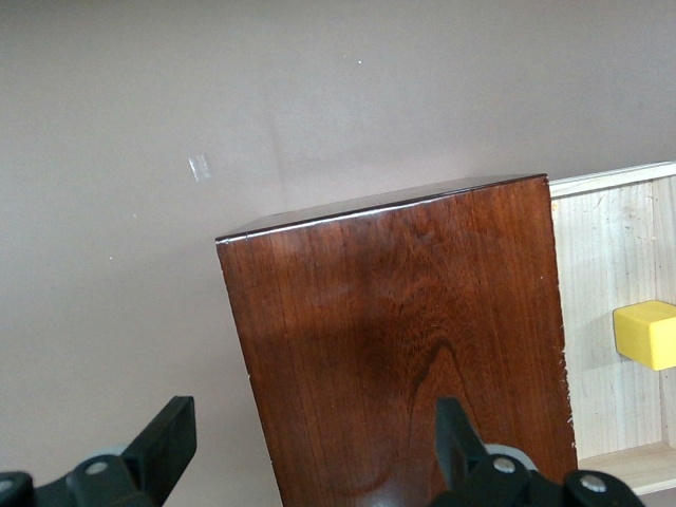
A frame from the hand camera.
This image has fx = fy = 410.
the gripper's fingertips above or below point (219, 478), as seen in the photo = above
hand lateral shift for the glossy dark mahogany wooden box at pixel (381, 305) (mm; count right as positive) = 42
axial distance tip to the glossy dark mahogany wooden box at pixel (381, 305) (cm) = 15.7
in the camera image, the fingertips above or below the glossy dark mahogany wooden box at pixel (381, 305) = below
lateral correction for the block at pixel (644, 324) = right
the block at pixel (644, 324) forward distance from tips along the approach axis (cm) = 22.6
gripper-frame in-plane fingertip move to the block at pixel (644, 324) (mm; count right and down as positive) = 303, 22
